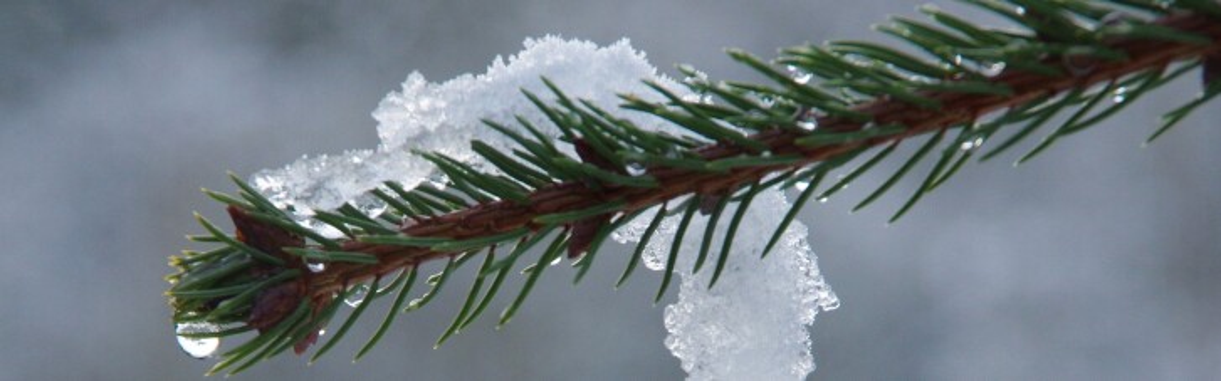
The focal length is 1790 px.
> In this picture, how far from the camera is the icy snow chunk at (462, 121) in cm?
19.7cm
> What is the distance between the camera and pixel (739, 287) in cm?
22.6cm
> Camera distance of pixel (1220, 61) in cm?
17.3cm
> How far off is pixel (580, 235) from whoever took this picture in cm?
18.7cm
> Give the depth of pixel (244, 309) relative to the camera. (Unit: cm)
19.0cm
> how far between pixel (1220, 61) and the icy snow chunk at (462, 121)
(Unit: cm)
7.9cm
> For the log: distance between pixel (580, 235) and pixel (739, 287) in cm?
4.4cm
